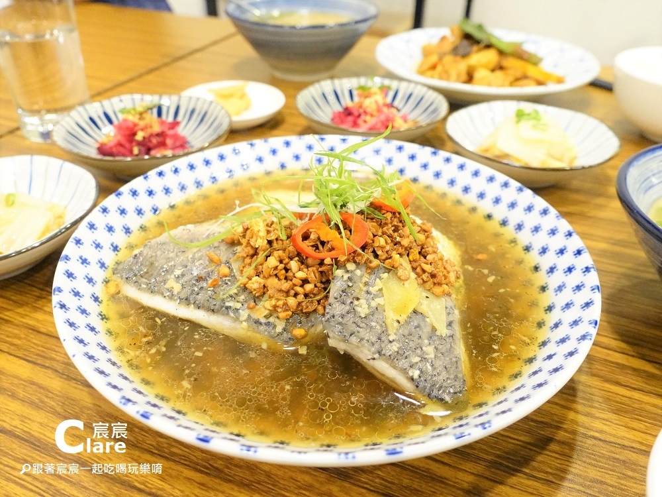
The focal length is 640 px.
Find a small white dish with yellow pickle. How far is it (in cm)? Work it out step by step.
Position in the image: (531, 140)
Opposite edges: (446, 129), (617, 150)
Size in pixels = √((617 - 446)² + (150 - 129)²) = 172 px
Physical size ≈ 10.7 cm
Distance from the camera = focal length · physical size / size in pixels = 640 · 10.7 / 172 = 39.8 cm
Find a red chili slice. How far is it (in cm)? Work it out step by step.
Position in the image: (331, 236)
Opposite edges: (292, 242), (369, 230)
Size in pixels = √((369 - 292)² + (242 - 230)²) = 78 px
Physical size ≈ 3.3 cm
Distance from the camera = focal length · physical size / size in pixels = 640 · 3.3 / 78 = 27.1 cm
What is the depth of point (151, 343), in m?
0.276
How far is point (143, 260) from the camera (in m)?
0.299
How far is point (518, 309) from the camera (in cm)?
29.0
